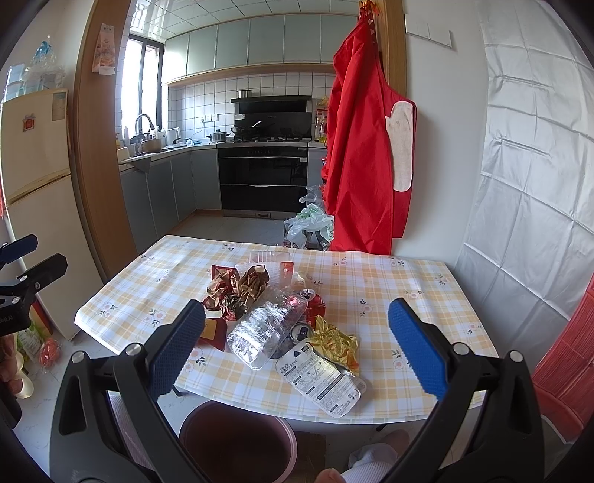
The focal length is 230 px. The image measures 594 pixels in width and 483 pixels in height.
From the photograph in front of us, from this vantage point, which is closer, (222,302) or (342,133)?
(222,302)

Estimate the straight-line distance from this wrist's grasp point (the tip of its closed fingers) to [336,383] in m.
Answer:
0.332

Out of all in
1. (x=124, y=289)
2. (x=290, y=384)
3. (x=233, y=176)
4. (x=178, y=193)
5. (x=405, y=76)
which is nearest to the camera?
(x=290, y=384)

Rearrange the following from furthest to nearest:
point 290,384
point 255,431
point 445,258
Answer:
point 445,258 > point 255,431 > point 290,384

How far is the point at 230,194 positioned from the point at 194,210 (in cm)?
46.7

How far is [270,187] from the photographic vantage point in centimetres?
219.3

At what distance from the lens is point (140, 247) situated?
1.484m

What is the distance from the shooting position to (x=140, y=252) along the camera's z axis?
4.863ft

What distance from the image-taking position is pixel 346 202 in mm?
734

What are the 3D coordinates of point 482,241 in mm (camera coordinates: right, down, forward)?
(690, 12, 647)

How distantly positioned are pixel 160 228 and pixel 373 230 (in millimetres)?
1768

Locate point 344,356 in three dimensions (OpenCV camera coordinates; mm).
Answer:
(94, 237, 409)

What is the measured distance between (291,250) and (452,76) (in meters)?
0.871

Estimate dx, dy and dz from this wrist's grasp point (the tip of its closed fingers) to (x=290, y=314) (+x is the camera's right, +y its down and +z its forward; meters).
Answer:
(-0.016, 0.113, 0.302)

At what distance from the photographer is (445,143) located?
599 mm

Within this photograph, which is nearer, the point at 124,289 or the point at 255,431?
the point at 255,431

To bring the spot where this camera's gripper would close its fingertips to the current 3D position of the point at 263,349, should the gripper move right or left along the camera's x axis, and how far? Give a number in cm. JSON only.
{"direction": "left", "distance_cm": 6.7}

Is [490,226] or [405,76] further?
[490,226]

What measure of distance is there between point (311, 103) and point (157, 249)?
7.076ft

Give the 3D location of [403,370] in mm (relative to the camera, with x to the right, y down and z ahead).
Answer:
(226, 282, 391)

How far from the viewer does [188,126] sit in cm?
248.4

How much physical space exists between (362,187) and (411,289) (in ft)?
1.176

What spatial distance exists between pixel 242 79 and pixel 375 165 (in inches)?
94.87

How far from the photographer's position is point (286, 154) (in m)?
2.026

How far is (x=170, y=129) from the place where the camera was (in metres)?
2.273

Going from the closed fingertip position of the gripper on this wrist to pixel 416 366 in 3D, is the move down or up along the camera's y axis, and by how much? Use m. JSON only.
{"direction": "down", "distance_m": 0.020}

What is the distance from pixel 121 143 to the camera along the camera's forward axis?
163.6 centimetres
